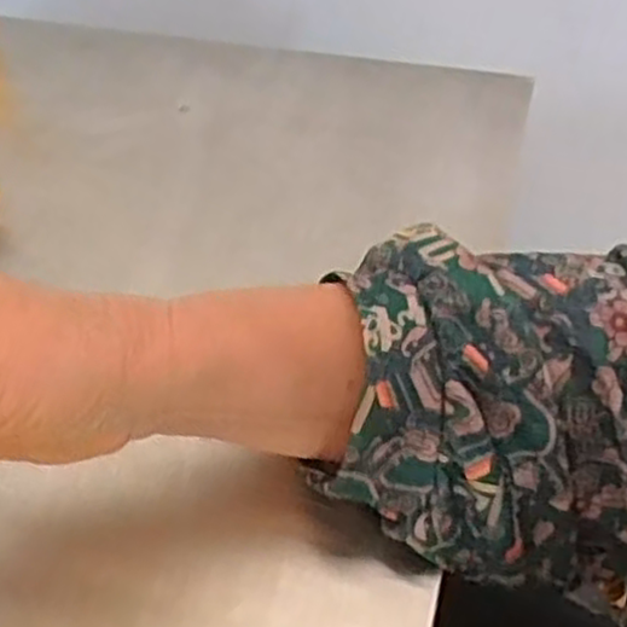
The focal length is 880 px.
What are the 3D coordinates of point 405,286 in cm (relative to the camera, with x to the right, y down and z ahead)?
(3.2, -0.9, 32.0)

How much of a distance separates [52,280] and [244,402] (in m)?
0.189

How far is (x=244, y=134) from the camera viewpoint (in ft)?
1.607

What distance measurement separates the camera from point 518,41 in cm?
86.4

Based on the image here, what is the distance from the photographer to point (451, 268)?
1.062 ft

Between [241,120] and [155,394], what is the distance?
25.9 cm

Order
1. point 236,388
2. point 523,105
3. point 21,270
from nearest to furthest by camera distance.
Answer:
point 236,388 < point 21,270 < point 523,105

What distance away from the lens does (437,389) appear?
0.308 metres

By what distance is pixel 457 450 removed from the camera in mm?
307

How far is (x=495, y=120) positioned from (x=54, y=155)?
0.248m

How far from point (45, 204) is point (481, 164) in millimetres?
235

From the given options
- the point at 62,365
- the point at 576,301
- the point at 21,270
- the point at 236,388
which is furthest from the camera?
the point at 21,270

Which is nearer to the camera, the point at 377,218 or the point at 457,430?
the point at 457,430

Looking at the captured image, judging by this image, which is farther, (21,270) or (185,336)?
(21,270)

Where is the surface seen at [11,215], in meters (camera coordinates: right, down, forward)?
(-0.164, -0.053, 0.466)

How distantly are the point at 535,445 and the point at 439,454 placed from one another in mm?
37

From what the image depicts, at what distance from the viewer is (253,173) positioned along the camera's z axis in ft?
1.550

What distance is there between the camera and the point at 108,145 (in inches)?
19.20

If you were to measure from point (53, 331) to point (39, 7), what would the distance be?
2.543 feet

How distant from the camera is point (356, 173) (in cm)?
46.8

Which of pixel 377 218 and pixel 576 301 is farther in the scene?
pixel 377 218

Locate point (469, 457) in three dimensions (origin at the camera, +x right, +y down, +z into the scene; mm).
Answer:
(52, 49, 307)

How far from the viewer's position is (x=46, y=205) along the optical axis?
46.7 cm
